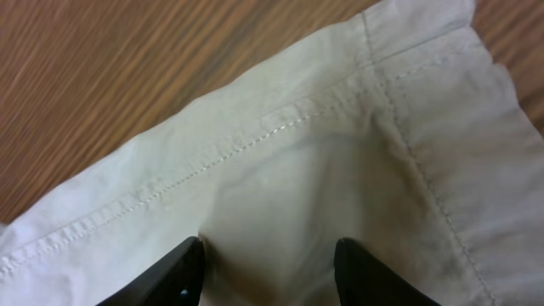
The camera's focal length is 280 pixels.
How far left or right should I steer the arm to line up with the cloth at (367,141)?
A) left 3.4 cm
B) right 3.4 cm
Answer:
B
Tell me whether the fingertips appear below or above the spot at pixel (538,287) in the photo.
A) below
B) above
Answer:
B
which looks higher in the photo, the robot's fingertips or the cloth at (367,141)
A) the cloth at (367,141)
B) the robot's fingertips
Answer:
A
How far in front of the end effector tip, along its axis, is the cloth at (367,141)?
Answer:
1.6 cm
